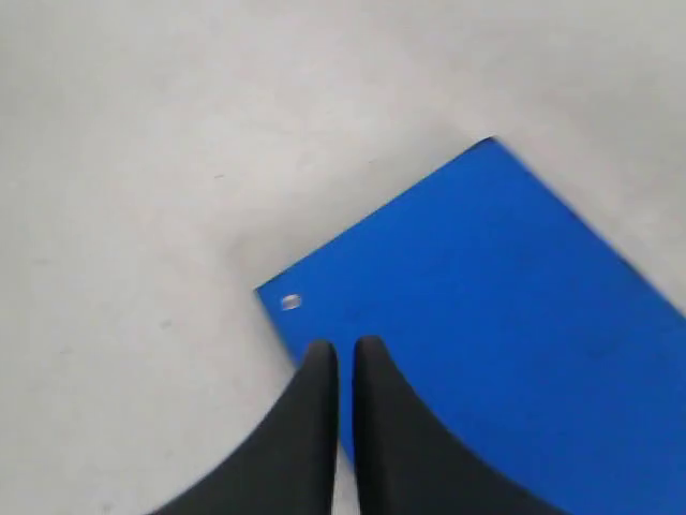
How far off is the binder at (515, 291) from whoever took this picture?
It's about 25.2 centimeters away.
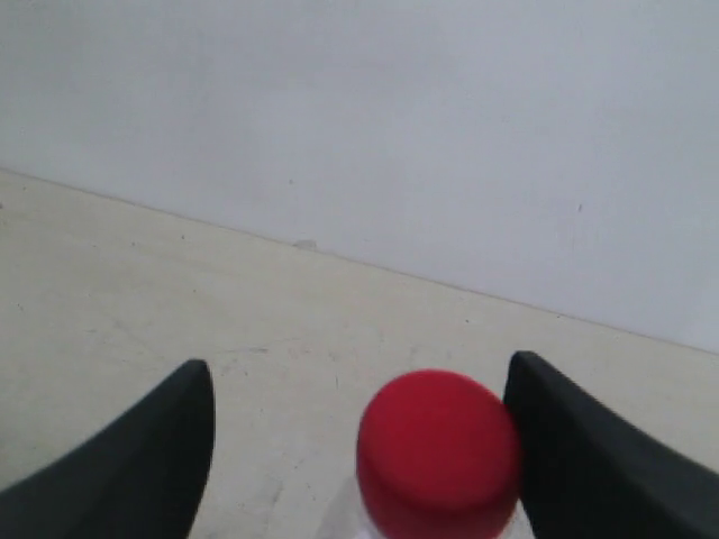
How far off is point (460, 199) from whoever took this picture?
It's about 43.2 centimeters away.
